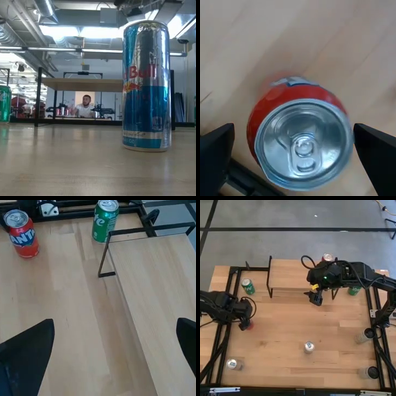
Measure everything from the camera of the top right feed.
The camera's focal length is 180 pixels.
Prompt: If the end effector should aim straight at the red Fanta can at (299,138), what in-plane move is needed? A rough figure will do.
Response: 4mm to the right, then 2mm down

